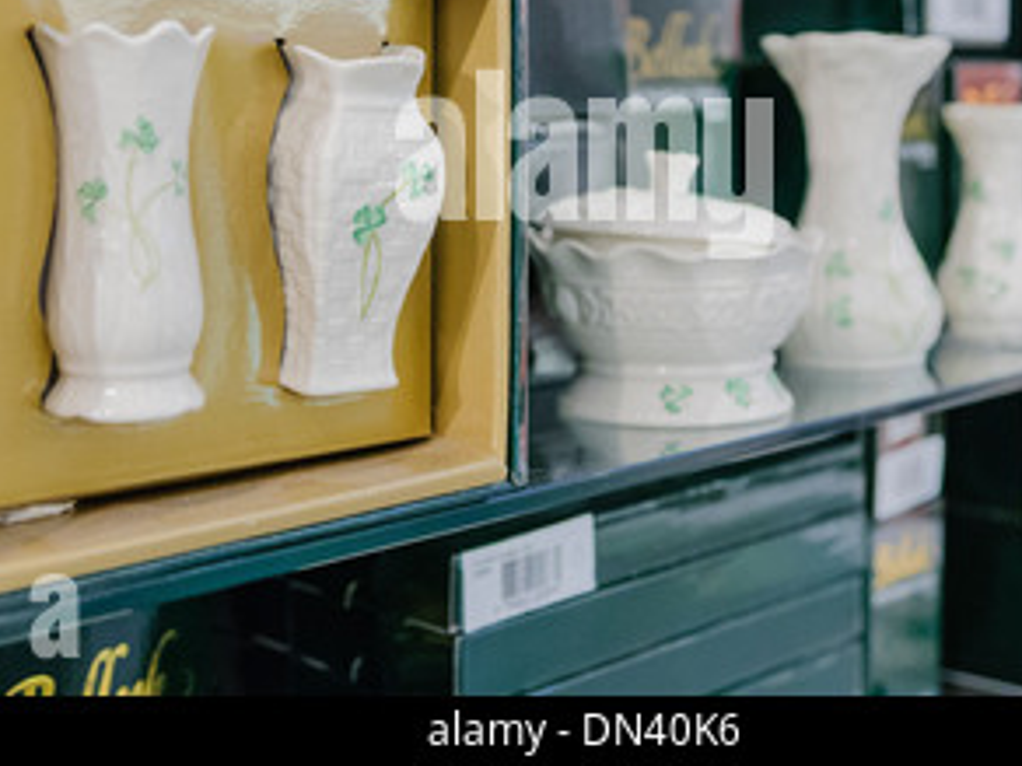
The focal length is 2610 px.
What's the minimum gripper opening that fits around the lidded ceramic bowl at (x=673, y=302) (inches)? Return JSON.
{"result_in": 5.0}
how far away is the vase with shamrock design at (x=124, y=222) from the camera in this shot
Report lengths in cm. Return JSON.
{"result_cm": 86.1}
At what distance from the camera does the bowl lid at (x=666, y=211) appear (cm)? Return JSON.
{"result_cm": 106.4}
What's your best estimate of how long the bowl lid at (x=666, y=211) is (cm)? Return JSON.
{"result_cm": 9.8}
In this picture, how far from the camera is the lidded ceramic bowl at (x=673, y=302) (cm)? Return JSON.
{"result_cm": 105.6}
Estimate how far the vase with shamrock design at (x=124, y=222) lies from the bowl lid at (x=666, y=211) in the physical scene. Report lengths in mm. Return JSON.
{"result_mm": 276}
